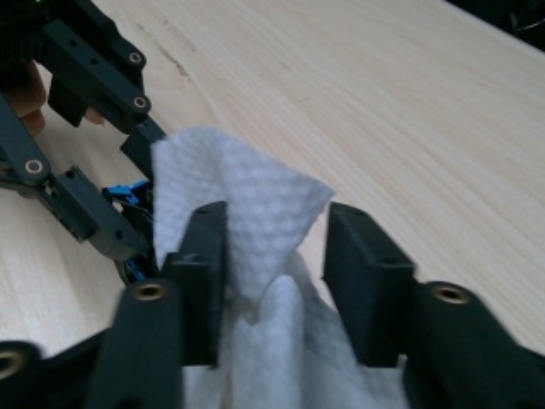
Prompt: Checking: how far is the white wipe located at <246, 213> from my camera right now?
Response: Approx. 3.6 inches

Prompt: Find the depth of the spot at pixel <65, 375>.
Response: Approx. 2.1 inches

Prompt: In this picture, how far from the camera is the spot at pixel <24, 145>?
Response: Approx. 4.6 inches

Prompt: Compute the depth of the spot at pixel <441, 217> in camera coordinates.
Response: Approx. 9.3 inches

